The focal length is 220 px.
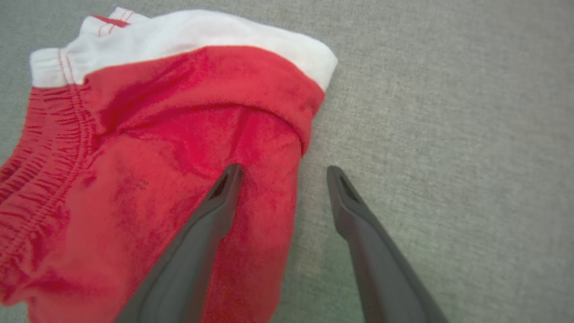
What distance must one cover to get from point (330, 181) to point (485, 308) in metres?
0.092

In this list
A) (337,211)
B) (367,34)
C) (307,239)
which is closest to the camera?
(337,211)

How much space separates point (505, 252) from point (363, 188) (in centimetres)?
7.2

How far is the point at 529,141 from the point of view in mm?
109

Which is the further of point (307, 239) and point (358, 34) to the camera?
point (358, 34)

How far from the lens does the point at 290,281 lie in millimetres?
103

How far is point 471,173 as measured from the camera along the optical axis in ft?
0.350

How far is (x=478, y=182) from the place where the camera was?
0.106 m

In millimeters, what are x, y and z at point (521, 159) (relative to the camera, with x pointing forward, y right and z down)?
(107, 121, 1)

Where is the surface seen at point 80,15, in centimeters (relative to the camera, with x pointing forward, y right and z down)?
(15.5, -15.4, -10.7)

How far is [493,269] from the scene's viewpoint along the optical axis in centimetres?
9.7

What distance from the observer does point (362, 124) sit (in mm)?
117

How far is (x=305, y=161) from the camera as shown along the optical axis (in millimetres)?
114

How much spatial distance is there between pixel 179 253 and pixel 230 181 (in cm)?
3.5

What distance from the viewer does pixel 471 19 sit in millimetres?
131

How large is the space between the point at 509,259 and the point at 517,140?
6.0cm

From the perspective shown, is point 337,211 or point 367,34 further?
point 367,34

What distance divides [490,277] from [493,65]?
11.4 cm

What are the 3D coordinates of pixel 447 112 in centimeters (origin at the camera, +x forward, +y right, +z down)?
(11.5, 8.6, -2.4)

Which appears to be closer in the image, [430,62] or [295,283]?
[295,283]

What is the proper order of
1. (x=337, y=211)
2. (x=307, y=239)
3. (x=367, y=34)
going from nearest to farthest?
1. (x=337, y=211)
2. (x=307, y=239)
3. (x=367, y=34)

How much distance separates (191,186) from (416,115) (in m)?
0.122

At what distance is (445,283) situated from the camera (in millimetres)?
98
